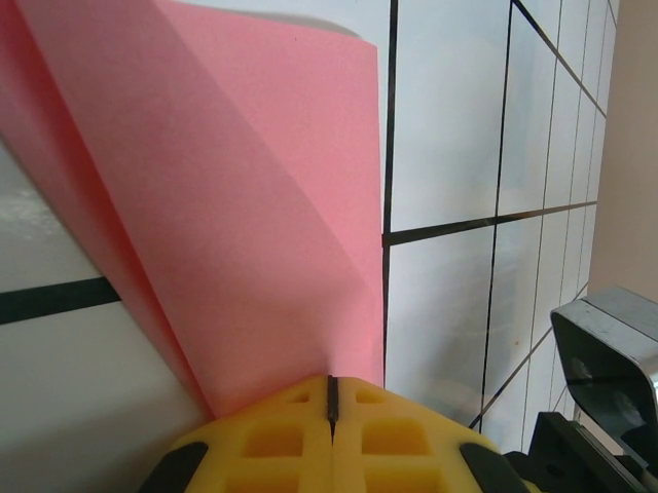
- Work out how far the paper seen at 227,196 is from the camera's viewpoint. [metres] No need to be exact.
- Roughly 0.07 metres from the viewpoint.
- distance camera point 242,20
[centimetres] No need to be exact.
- The depth is 7 centimetres.
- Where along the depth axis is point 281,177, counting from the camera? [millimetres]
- Looks like 82 millimetres.
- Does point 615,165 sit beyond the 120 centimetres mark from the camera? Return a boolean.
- False
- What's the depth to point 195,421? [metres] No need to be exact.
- I'd say 0.07 metres.
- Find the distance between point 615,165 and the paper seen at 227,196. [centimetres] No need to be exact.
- Roughly 61 centimetres.
